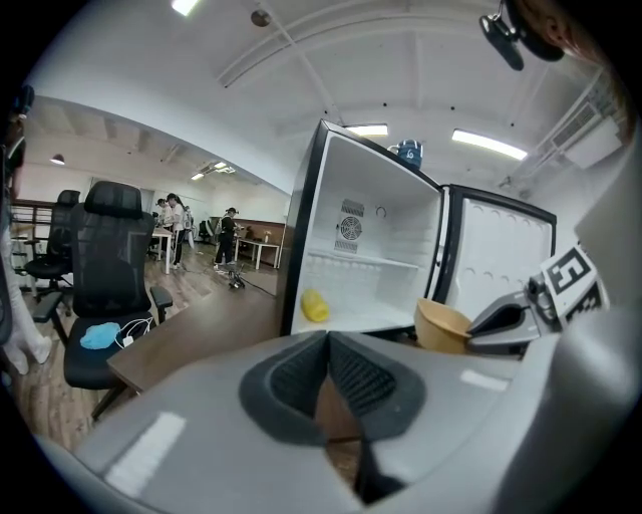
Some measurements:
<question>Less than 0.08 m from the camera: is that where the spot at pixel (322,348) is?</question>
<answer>no</answer>
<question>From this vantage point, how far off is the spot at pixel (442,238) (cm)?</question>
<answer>38.6 cm</answer>
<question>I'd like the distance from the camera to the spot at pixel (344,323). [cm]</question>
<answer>35.7 cm</answer>
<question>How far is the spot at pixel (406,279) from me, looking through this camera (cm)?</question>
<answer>46.7 cm</answer>
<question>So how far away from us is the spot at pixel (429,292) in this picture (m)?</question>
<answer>0.389 m</answer>
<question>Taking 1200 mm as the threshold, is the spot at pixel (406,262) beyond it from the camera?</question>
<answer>no</answer>
